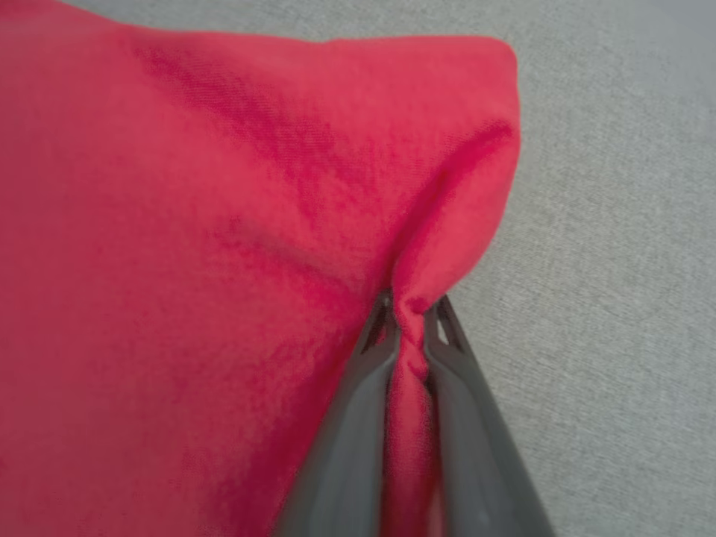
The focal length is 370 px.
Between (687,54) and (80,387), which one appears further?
(687,54)

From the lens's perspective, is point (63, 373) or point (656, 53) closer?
point (63, 373)

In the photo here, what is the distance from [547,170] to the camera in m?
0.162

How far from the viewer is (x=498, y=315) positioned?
145mm

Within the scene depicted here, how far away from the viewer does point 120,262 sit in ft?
0.425

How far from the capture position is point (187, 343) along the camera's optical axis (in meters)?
0.128

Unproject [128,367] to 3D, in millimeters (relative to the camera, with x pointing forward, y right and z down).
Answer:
(126, -74, 32)

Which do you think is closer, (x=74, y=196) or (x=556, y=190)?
(x=74, y=196)

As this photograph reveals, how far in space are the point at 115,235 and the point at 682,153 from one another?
0.268 meters

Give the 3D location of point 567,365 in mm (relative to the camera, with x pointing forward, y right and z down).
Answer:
(145, 88, 41)

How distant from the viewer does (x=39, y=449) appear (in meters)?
0.117

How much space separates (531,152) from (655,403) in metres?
0.126

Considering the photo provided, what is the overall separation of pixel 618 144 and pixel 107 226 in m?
0.226

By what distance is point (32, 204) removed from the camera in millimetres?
129

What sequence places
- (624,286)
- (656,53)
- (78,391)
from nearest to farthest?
(78,391) < (624,286) < (656,53)

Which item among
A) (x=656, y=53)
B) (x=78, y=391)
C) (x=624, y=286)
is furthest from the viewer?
(x=656, y=53)

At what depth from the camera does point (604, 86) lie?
180mm

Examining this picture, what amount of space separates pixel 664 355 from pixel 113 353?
0.726ft

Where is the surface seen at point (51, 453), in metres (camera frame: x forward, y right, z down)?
(0.117, -0.093, 0.056)

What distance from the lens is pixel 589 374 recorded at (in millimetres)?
146

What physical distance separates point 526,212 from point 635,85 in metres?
0.114

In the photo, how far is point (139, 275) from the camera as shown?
5.10 inches

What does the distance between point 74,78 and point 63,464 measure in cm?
12.3
